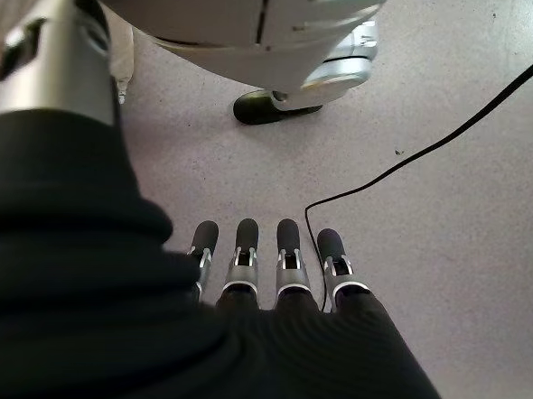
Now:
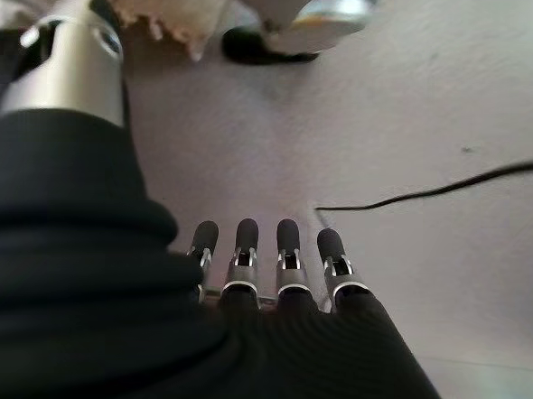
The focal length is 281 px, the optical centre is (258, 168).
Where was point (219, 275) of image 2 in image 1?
hidden
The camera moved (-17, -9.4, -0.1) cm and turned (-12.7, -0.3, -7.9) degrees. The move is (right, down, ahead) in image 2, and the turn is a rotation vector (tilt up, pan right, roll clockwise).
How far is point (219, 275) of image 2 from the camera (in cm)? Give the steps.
In image 1: hidden, so can't triangulate
Depth by eye: about 86.5 cm
